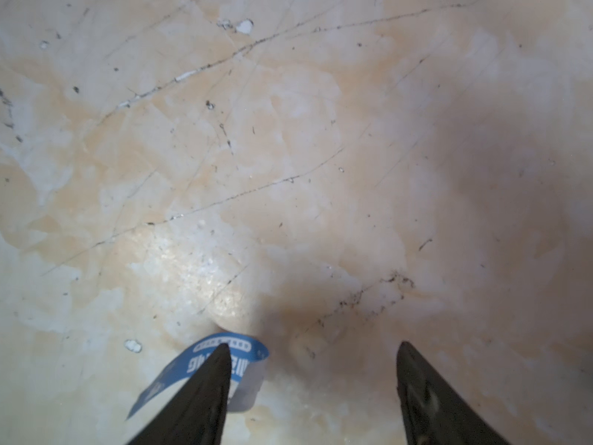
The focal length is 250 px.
| distance from point (x=160, y=338) to point (x=497, y=427) (millimeters) | 164 |
| point (x=270, y=342) depth from viewpoint (millimeters) | 117 |
| point (x=497, y=427) camera range (millimeters) | 114 |
| camera range to point (x=284, y=48) (millimeters) | 113 |
| estimated depth of point (x=180, y=247) (millimeters) | 118 |
